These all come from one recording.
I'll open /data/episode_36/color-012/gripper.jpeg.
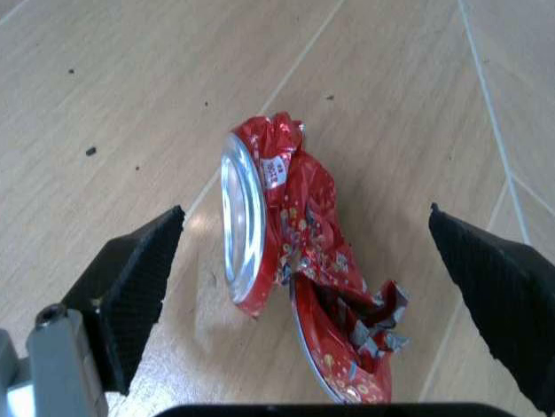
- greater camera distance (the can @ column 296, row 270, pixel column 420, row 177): pixel column 420, row 177
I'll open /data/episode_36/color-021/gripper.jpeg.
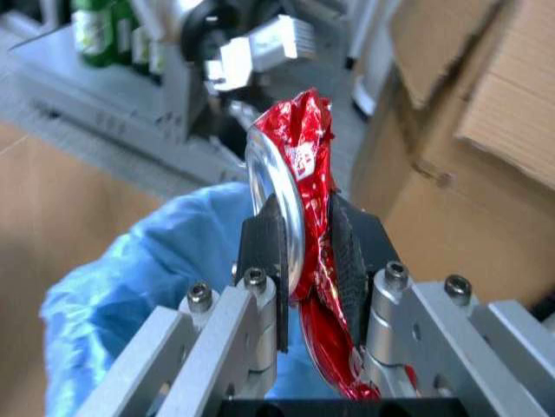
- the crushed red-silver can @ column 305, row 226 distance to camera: 12.6 cm
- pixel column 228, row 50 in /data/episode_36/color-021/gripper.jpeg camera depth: 24.0 cm
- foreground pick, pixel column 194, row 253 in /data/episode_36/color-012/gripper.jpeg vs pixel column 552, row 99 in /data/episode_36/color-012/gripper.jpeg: pixel column 194, row 253 in /data/episode_36/color-012/gripper.jpeg
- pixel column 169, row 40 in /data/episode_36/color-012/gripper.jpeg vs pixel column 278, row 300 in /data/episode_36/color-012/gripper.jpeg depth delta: 2.7 cm
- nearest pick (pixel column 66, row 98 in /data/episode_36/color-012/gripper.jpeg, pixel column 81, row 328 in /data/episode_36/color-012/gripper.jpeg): pixel column 81, row 328 in /data/episode_36/color-012/gripper.jpeg
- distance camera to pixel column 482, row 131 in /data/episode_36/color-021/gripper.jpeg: 41.1 cm
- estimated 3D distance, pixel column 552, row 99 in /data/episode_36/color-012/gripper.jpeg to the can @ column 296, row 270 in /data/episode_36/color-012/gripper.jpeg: 22.2 cm
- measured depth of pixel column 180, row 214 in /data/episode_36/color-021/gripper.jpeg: 26.7 cm
